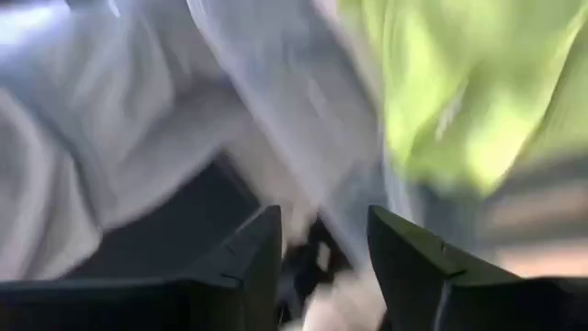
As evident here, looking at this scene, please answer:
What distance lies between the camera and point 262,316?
0.243 ft

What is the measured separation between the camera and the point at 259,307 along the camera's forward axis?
71 millimetres

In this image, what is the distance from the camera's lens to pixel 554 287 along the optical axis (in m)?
0.04

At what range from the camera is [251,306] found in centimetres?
6.3

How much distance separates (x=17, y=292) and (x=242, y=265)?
0.04m

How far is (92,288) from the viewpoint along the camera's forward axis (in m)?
0.04

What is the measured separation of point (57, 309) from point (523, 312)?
61 millimetres

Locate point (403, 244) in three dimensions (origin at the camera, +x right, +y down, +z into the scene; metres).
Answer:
(0.027, 0.020, 0.077)

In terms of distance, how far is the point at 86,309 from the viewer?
36 millimetres

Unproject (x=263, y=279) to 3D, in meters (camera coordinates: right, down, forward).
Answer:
(-0.009, 0.027, 0.073)

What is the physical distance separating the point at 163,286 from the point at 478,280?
0.06 meters

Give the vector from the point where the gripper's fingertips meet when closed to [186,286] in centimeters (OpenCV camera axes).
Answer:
(-2.4, -0.4, -7.4)

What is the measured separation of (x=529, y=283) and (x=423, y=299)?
0.03m

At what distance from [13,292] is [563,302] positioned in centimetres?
6.6

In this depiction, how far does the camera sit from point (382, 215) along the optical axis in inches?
3.76

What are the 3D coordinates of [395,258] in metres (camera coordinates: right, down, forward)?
(0.027, 0.025, 0.082)

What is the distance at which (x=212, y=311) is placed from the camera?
0.04m

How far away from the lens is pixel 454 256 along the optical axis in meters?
0.07
